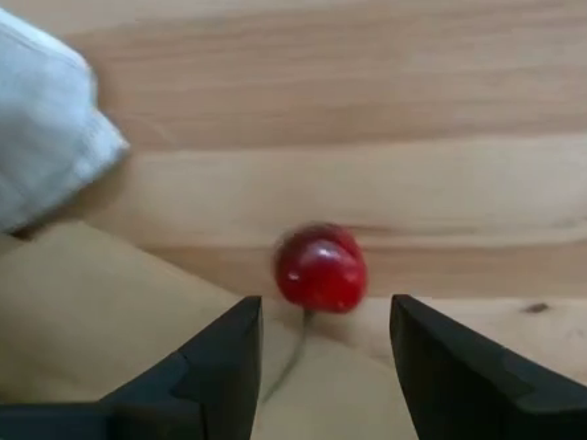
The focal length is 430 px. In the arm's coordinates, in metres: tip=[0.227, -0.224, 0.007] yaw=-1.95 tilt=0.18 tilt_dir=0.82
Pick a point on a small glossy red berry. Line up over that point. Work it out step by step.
Small glossy red berry: pixel (321, 269)
Spot straight below the gripper: (334, 308)
Offset right in the image ~ -0.003 m
Offset up in the image ~ 0.011 m
Image right, in the arm's axes = (cos(yaw), sin(yaw)) = (cos(-1.95), sin(-1.95)) = (-0.370, -0.929)
Image up, in the arm's axes = (-sin(yaw), cos(yaw)) = (0.929, -0.370)
Move = offset right * image right + offset up * image up = -0.003 * (-0.370, -0.929) + 0.011 * (0.929, -0.370) = (0.011, -0.001) m
New position = tip + move = (0.227, -0.224) + (0.011, -0.001) = (0.238, -0.225) m
Distance to move = sqrt(0.011**2 + (-0.001)**2) = 0.011 m
Lined up already (within 0.02 m)? 0.011 < 0.02, so yes
